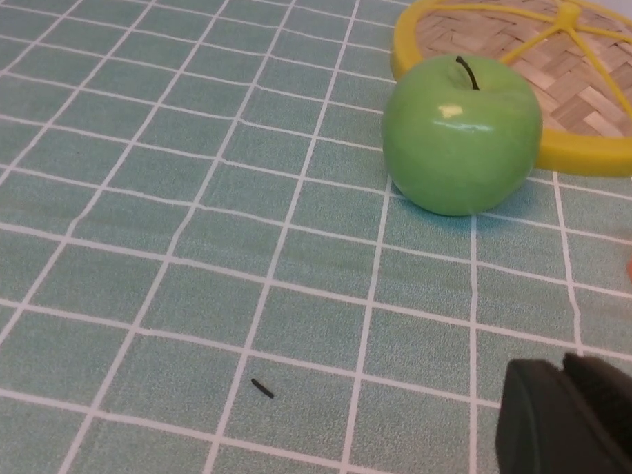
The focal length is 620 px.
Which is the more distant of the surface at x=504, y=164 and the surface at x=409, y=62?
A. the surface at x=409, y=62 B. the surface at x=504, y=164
A. the surface at x=409, y=62

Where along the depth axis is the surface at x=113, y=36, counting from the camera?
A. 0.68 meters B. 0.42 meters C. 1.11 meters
B. 0.42 meters

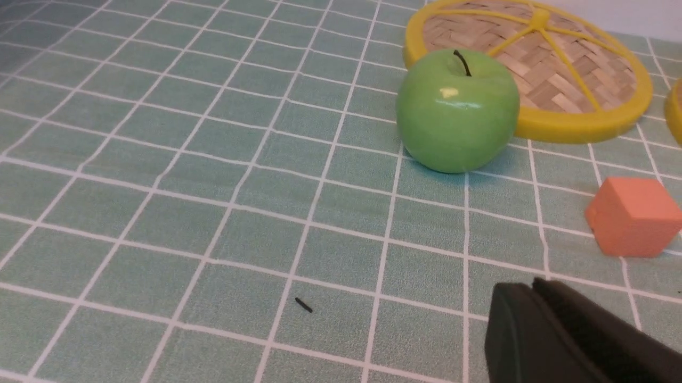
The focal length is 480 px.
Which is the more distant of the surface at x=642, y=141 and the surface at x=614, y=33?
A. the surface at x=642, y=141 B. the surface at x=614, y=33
B. the surface at x=614, y=33

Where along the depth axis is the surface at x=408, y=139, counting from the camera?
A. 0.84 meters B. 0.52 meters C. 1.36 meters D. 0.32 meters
D. 0.32 meters

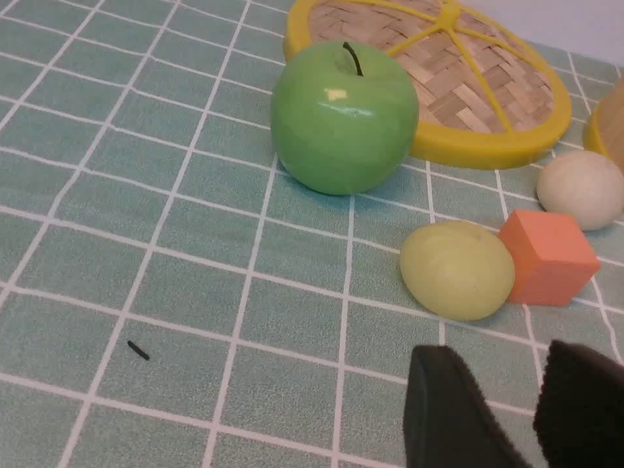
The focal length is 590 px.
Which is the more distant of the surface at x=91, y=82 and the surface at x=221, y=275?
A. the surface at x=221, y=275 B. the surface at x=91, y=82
B. the surface at x=91, y=82

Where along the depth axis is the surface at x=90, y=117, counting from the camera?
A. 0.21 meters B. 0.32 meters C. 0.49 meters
B. 0.32 meters

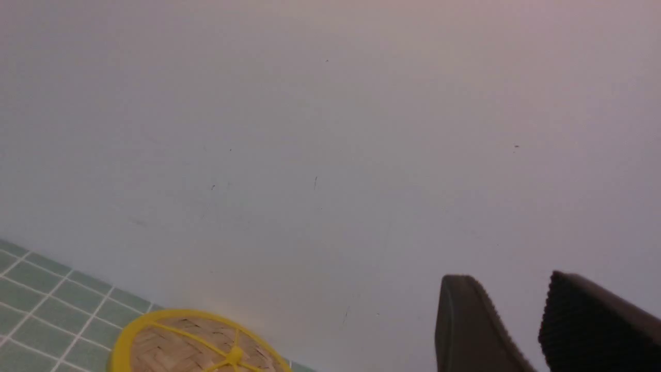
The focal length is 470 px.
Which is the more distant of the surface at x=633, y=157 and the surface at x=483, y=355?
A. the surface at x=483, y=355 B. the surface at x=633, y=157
B. the surface at x=633, y=157

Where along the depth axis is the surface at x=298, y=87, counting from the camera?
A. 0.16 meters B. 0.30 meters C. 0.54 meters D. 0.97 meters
C. 0.54 meters

